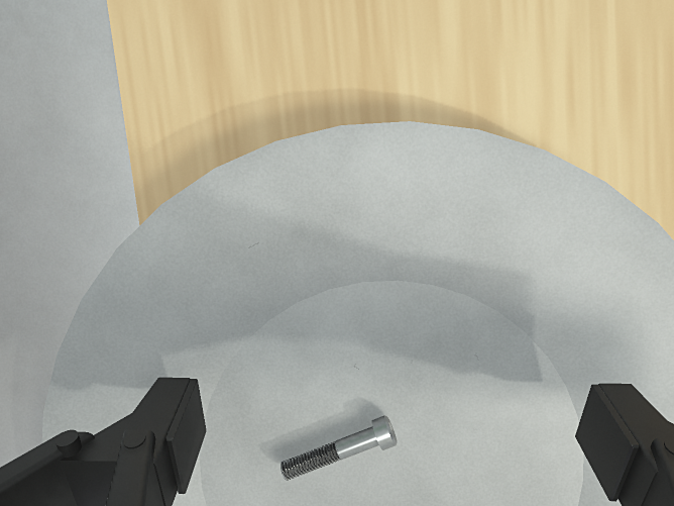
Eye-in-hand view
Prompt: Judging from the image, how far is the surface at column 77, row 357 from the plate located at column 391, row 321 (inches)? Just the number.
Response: 3.8

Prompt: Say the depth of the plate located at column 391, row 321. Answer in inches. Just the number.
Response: 5.8

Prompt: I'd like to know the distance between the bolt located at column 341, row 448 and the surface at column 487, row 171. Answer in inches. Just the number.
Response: 3.7

